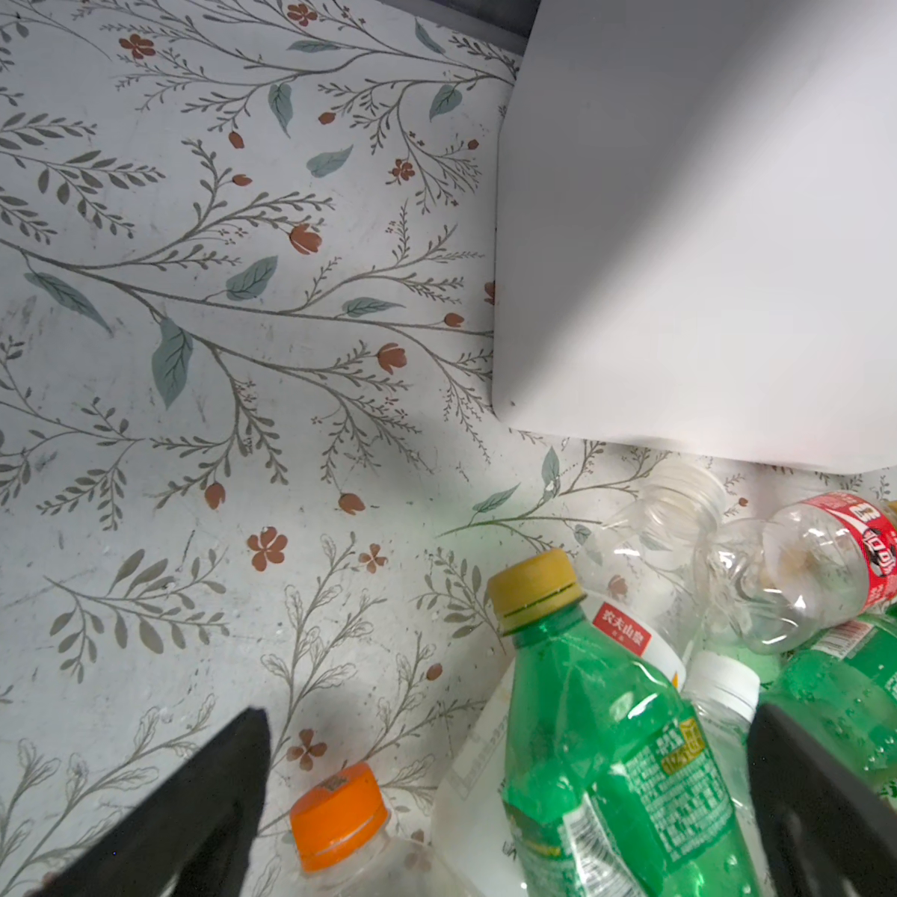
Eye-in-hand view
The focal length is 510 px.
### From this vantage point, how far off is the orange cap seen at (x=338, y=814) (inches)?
6.8 in, roughly.

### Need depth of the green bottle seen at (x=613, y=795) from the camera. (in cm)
About 15.2 cm from the camera.

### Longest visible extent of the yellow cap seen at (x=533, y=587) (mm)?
Looks like 29 mm.

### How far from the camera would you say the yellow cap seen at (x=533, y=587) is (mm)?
163 mm, roughly.

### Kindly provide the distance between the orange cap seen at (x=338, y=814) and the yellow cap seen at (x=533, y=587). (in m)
The distance is about 0.100 m.

